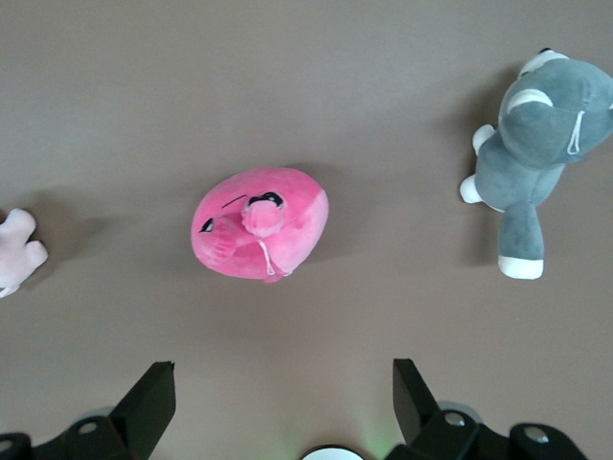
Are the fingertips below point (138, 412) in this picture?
No.

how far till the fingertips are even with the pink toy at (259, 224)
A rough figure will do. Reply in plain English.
Depth-wise, along the approach, the pink toy at (259, 224) lies in front of the fingers by 23 centimeters.

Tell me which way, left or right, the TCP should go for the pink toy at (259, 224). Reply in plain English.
The side of the gripper that the pink toy at (259, 224) is on is the left.

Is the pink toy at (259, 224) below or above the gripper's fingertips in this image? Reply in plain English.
The pink toy at (259, 224) appears above the gripper's fingertips in the image.

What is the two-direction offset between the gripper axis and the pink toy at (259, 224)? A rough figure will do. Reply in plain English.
To line the gripper up with the pink toy at (259, 224) in its own frame, it should move 4 centimeters to the left and 4 centimeters up.

